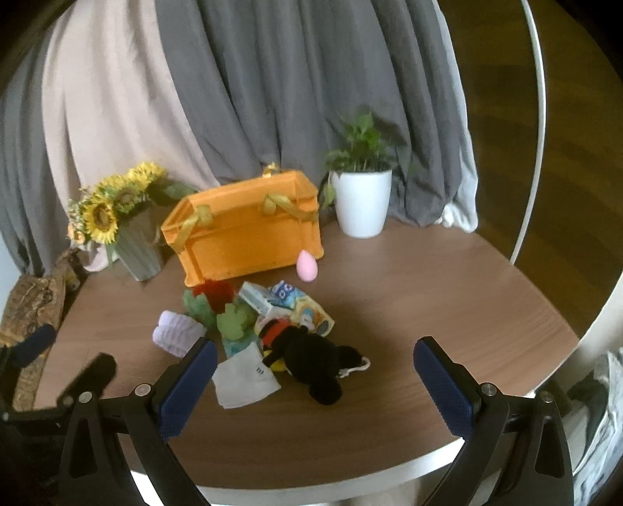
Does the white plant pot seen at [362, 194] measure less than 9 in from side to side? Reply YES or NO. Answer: YES.
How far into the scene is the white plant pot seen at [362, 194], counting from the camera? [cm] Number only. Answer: 46.5
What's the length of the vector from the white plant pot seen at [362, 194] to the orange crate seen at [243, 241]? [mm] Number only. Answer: 251
